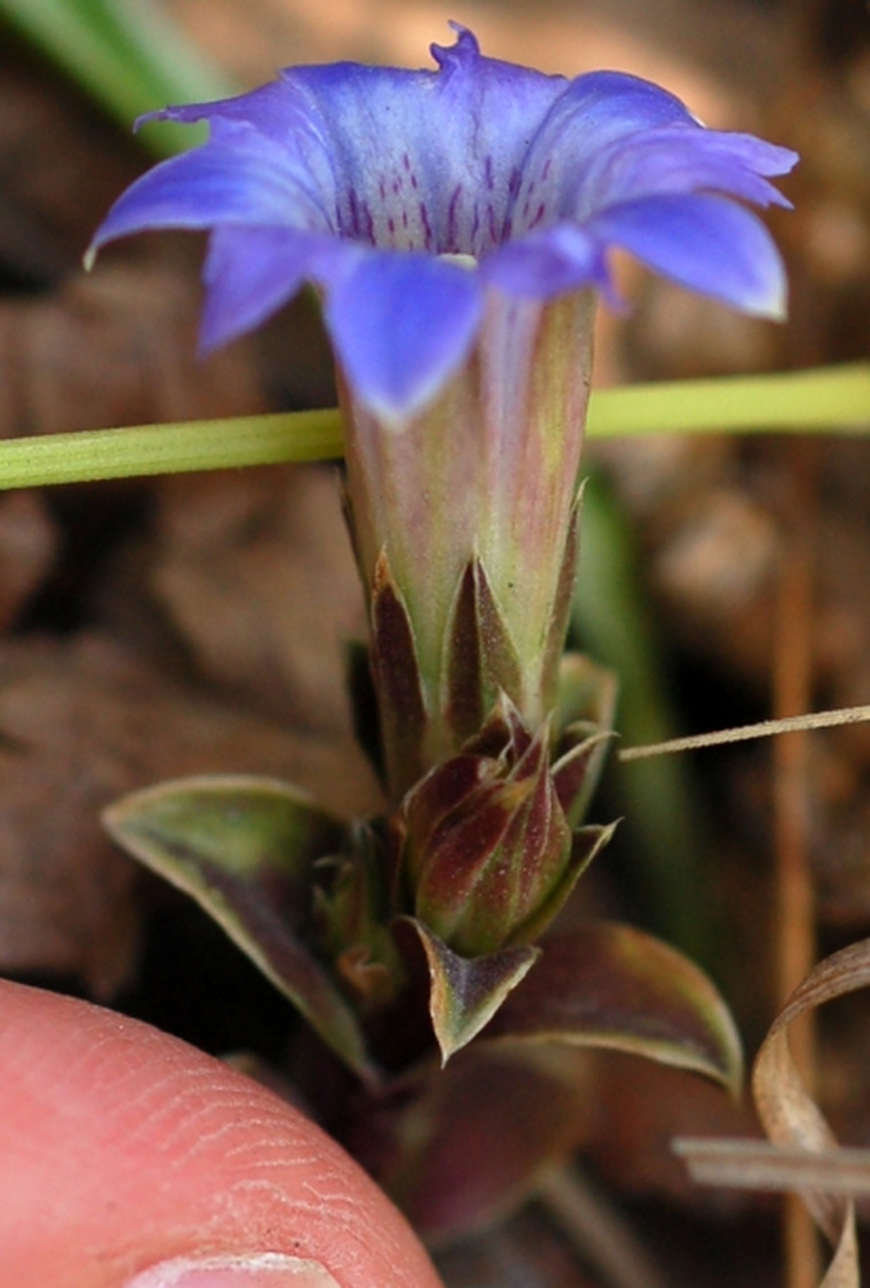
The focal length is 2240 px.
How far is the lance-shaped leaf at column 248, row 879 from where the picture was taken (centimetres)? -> The camera is 8.6 centimetres from the lance-shaped leaf at column 248, row 879.
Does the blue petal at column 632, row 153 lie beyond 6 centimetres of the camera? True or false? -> true
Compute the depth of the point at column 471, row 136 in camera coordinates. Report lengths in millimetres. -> About 78 millimetres from the camera.
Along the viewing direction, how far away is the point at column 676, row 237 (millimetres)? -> Around 66 millimetres.
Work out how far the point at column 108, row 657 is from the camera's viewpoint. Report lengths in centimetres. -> Its depth is about 10.4 centimetres.
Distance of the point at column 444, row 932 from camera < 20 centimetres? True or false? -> true
